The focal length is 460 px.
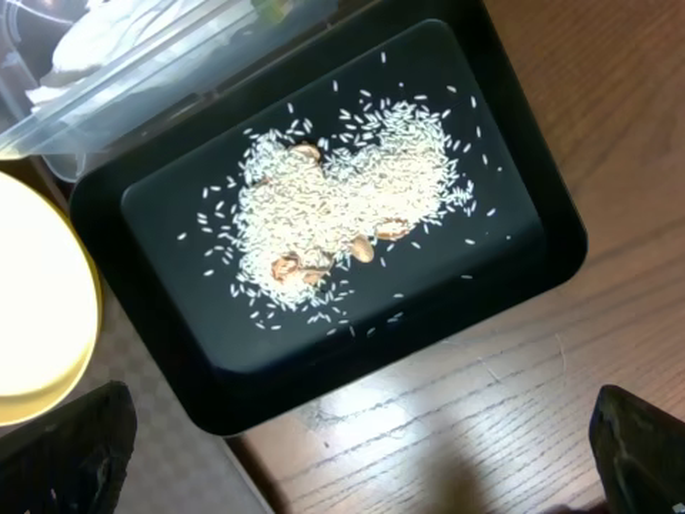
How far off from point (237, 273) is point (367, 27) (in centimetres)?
17.9

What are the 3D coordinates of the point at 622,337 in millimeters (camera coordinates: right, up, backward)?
(192, -55, -309)

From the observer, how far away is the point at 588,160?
29.0cm

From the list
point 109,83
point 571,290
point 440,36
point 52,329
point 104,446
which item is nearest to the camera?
point 104,446

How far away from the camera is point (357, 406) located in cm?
33.5

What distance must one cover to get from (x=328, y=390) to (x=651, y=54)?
0.957ft

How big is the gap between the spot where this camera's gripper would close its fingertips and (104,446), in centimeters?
4.8

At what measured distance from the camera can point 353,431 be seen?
33.9 cm

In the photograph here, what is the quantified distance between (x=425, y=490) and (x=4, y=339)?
0.33 meters

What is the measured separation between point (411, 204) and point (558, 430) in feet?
0.64

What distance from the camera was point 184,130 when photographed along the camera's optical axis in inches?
11.84

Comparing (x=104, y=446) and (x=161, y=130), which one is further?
(x=161, y=130)

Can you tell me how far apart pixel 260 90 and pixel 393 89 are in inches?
3.30

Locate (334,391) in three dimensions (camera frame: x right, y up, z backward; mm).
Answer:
(-5, -97, -334)

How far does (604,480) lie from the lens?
90 millimetres

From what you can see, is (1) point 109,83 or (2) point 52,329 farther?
(2) point 52,329

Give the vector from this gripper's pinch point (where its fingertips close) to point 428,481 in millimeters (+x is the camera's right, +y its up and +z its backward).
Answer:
(62, -133, -247)

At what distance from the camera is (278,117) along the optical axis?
0.30 meters

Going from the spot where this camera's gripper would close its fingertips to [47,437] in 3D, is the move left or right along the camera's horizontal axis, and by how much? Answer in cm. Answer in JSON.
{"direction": "left", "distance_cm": 4.8}

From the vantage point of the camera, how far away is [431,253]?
1.007 feet

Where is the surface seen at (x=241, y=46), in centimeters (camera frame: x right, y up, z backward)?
(-6.1, 12.8, -28.2)

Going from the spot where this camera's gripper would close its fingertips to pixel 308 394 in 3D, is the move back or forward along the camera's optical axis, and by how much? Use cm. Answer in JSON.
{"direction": "forward", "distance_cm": 21.4}

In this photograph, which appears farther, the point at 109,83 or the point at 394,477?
the point at 394,477

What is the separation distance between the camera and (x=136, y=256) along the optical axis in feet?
1.05

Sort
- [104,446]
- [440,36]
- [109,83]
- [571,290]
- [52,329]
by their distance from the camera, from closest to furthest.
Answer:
[104,446]
[109,83]
[440,36]
[571,290]
[52,329]

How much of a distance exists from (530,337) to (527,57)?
0.18 m

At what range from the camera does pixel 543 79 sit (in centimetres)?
28.4
